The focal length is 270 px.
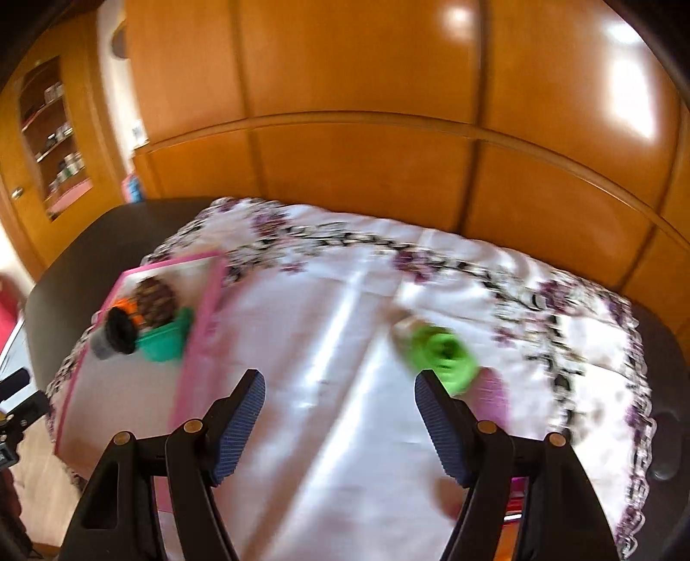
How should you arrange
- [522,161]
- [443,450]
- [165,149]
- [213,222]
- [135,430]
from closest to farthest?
[443,450]
[135,430]
[522,161]
[213,222]
[165,149]

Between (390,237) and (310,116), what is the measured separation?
23.8 centimetres

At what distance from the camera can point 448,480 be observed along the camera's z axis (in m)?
0.161

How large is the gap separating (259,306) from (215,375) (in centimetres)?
9.1

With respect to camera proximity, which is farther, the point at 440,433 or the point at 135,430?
the point at 135,430

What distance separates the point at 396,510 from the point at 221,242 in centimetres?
40.1

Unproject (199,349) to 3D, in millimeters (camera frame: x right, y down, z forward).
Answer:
(-136, 46, 229)

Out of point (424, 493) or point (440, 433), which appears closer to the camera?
point (440, 433)

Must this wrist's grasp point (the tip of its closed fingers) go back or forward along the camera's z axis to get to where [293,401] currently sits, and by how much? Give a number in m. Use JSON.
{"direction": "forward", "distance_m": 0.082}

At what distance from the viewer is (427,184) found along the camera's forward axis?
0.367m

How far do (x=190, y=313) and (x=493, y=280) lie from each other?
352mm

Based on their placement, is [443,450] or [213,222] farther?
[213,222]

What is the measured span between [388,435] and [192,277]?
305mm

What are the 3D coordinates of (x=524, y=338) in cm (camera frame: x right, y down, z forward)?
(20.4, 4.1, 23.9)

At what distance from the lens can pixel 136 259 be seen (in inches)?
15.19

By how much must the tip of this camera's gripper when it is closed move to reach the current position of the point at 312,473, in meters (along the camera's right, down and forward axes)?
(-0.022, 0.094, 0.042)

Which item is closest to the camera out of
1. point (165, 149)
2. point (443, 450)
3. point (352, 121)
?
point (443, 450)

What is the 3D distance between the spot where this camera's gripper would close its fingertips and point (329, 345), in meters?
0.119

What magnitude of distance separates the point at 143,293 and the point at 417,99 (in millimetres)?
423

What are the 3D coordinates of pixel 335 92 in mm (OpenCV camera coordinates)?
(-6, -309, 302)

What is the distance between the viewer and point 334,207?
46.3cm

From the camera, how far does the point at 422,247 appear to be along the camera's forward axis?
13.35 inches

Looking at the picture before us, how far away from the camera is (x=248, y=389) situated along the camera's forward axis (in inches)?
3.79

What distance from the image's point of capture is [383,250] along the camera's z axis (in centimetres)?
33.6

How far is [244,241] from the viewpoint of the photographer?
37.0 centimetres

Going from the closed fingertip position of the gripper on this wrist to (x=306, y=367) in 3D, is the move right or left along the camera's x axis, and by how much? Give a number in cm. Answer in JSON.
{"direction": "left", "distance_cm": 3.0}

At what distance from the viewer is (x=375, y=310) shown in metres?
0.273
